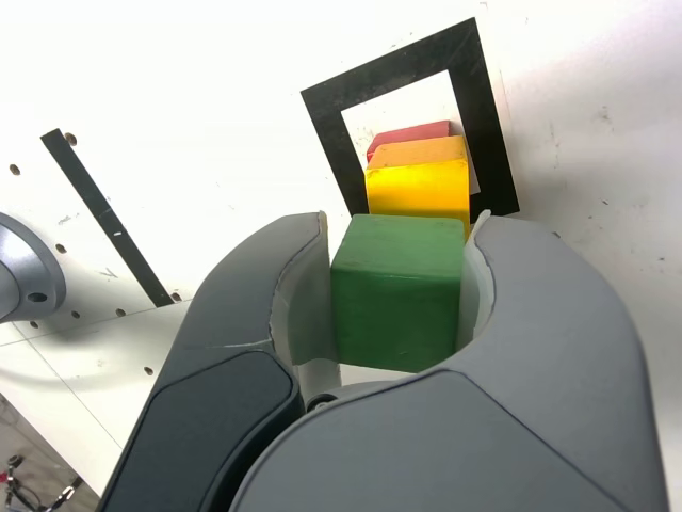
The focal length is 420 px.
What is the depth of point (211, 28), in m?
0.229
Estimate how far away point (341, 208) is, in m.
0.265
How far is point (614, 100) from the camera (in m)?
0.204
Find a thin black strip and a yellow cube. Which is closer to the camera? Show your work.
Thin black strip: pixel (55, 143), depth ≈ 28.8 cm
Yellow cube: pixel (418, 178), depth ≈ 16.0 cm
Compare the depths: 16.0 < 28.8
Closer to the camera: yellow cube
